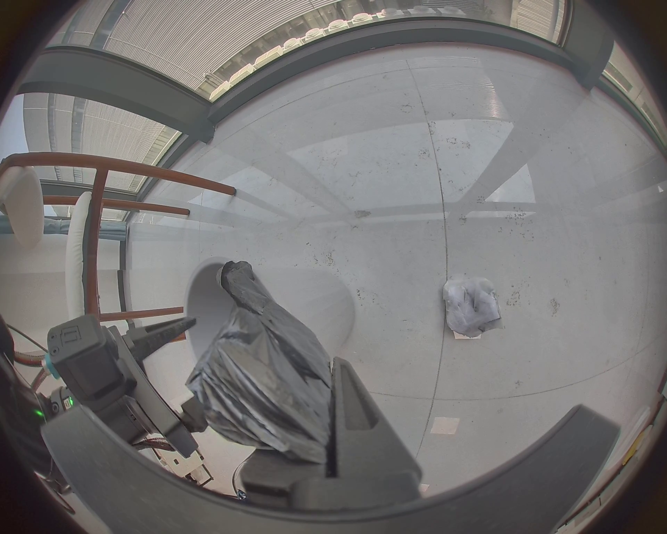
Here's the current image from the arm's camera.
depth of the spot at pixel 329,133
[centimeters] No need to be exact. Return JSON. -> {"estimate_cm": 39}
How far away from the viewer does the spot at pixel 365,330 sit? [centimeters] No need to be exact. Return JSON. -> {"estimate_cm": 37}
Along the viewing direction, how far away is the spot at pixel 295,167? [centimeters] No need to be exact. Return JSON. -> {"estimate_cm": 43}
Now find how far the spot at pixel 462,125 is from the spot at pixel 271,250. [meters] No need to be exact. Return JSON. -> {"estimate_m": 0.54}
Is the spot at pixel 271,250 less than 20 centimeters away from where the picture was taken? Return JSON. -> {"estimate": false}
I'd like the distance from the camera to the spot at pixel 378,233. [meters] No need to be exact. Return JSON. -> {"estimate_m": 0.35}
